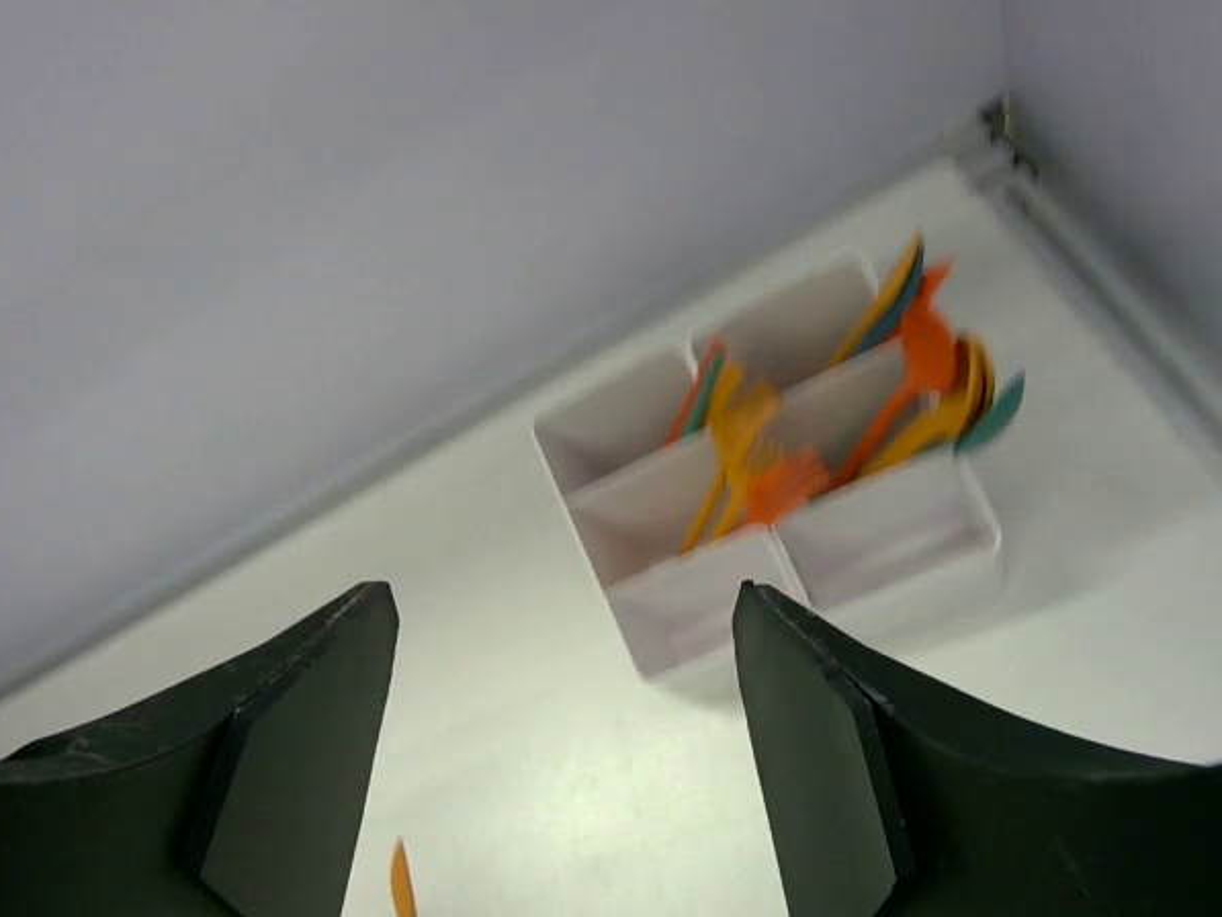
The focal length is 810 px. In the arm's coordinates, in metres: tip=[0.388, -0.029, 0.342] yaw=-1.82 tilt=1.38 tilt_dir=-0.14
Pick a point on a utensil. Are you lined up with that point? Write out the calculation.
Utensil: pixel (991, 424)
Spot straight below the gripper: (885, 806)
Offset right in the picture ~ 0.088 m
Offset up in the picture ~ 0.130 m
Picture right, in the arm's axes = (cos(yaw), sin(yaw)) = (cos(-1.82), sin(-1.82)) = (-0.247, -0.969)
Picture up, in the arm's axes = (-sin(yaw), cos(yaw)) = (0.969, -0.247)
Move = offset right * picture right + offset up * picture up = 0.088 * (-0.247, -0.969) + 0.130 * (0.969, -0.247) = (0.104, -0.117) m
Goal = tip + move = (0.388, -0.029) + (0.104, -0.117) = (0.492, -0.146) m
Distance to move = sqrt(0.104**2 + (-0.117)**2) = 0.157 m
Lined up (within 0.02 m)? 0.157 >= 0.02, so no
